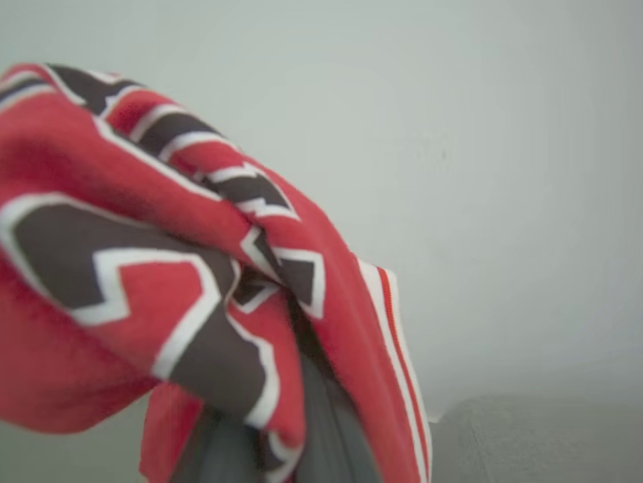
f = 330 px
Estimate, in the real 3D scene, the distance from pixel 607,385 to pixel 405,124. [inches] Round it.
23 inches.
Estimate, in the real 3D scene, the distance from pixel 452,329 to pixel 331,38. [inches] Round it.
21 inches.
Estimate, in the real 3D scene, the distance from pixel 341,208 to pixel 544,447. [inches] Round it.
17 inches.
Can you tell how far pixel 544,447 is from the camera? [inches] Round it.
12 inches.
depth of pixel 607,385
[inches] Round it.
24 inches.
